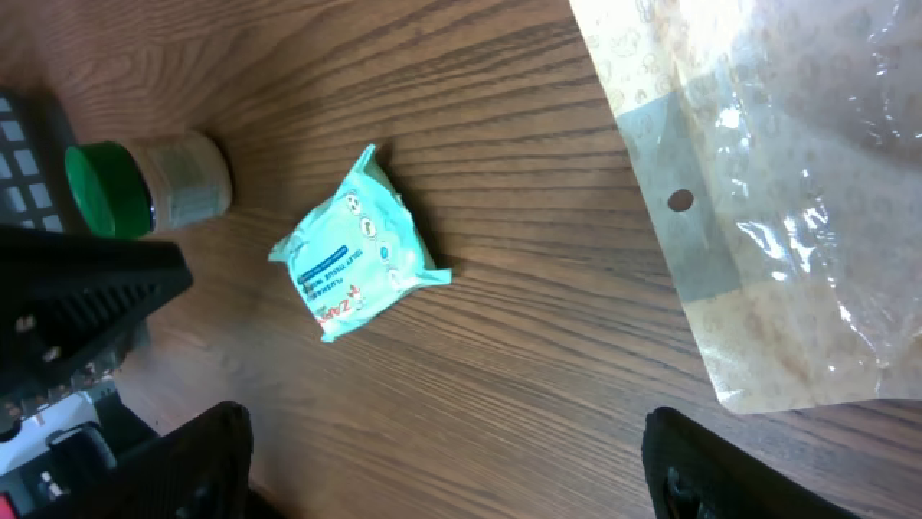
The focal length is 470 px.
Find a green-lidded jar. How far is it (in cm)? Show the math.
Pixel: (149, 185)
Opposite edges: (143, 140), (156, 232)
Span in pixels = sqrt((156 - 143)^2 + (232 - 140)^2) = 93 px
Physical span ≈ 6.2 cm
Depth = focal length * physical span / span in pixels = 470 * 6.2 / 93 = 31.3 cm
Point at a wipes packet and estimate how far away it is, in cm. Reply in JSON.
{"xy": [353, 253], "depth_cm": 25.0}
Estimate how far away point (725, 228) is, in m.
0.15
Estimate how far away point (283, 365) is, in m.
0.41
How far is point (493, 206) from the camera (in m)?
0.22
